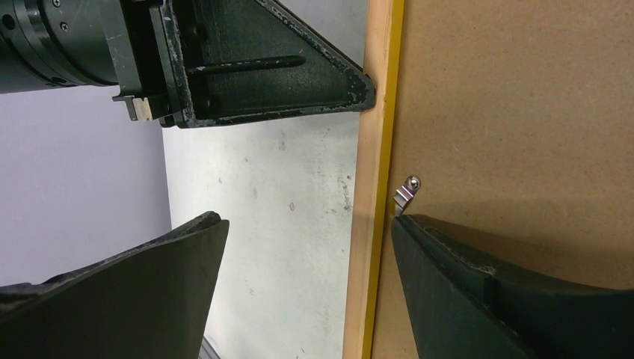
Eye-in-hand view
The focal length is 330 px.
Prompt: In terms of distance from the camera, does the spot at <478, 306> exceed the spot at <517, 23>?
Response: no

Prompt: Please report the distance between the lens and the spot at <361, 281>. (Unit: inches)
Response: 6.5 in, roughly.

Prompt: distance from the spot at <361, 281> to the spot at <90, 218> in inches?
Response: roughly 19.9 in

Prompt: Would the spot at <90, 218> be more than 10 in from the camera in this shot?
Response: yes

Prompt: Find the distance between the spot at <28, 238> and the camera. (Unit: inches)
Response: It's 18.1 in away.

